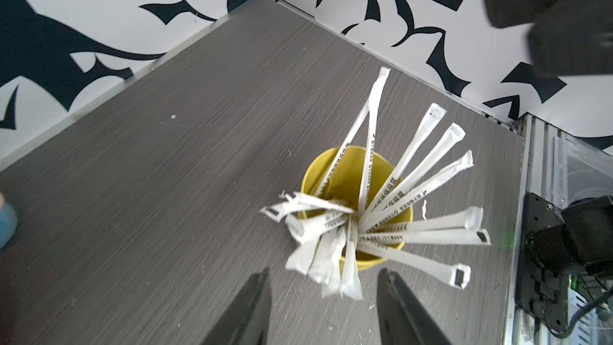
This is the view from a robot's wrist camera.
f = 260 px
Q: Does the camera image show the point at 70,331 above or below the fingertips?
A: The point at 70,331 appears below the fingertips in the camera image.
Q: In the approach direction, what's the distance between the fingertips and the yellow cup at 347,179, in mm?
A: To be level with the yellow cup at 347,179, the gripper must still advance 218 mm.
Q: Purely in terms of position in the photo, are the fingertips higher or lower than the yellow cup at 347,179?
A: The fingertips are lower in the photo.
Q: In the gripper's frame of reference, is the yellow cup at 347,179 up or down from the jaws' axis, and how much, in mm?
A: The up/down move of the end effector in its own frame that lines it up with the yellow cup at 347,179 is 105 mm down.
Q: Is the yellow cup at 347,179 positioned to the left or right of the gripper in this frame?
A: Relative to the end effector, the yellow cup at 347,179 falls on the right.
